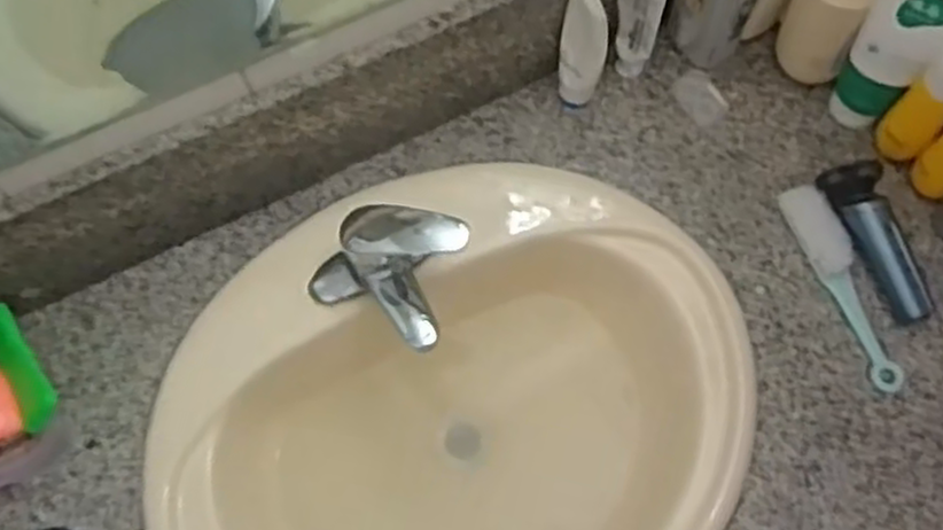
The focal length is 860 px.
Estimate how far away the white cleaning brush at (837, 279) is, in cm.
78.0
